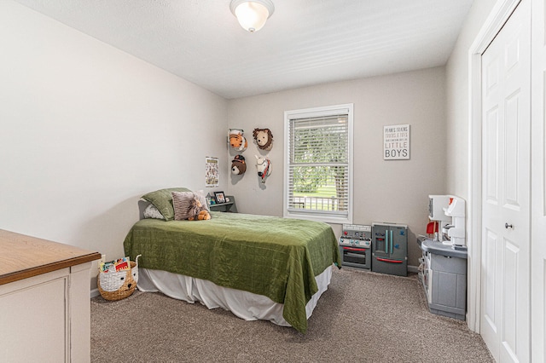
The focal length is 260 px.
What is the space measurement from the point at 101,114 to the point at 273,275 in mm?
2452

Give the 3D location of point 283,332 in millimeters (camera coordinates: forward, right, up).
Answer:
(2084, 86, -1221)

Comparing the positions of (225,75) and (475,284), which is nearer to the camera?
(475,284)

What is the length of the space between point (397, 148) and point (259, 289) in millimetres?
2673

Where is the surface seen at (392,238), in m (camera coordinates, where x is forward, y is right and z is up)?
(3.39, 1.56, -0.74)

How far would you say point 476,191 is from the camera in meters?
2.10

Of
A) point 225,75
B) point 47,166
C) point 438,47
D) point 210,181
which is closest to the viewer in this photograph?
point 47,166

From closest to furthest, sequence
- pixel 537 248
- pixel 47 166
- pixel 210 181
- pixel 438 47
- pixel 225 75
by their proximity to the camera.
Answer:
pixel 537 248 → pixel 47 166 → pixel 438 47 → pixel 225 75 → pixel 210 181

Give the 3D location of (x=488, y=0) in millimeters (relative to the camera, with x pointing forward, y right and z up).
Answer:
(1800, 1500, 1262)

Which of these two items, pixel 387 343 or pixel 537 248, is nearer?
pixel 537 248

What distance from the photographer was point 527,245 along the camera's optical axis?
137cm

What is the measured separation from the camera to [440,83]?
3.35 m

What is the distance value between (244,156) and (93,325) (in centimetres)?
316

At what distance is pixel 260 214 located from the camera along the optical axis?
4559 mm

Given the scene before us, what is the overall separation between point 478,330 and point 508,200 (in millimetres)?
1194

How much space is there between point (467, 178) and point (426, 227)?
1364 millimetres

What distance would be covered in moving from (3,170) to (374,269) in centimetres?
400

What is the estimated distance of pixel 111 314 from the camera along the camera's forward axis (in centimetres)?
237

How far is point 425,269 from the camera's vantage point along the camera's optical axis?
2.72m

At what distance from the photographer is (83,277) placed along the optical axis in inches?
42.4

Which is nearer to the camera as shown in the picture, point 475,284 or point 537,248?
point 537,248

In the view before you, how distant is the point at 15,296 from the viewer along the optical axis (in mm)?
888

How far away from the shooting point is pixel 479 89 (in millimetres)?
2109
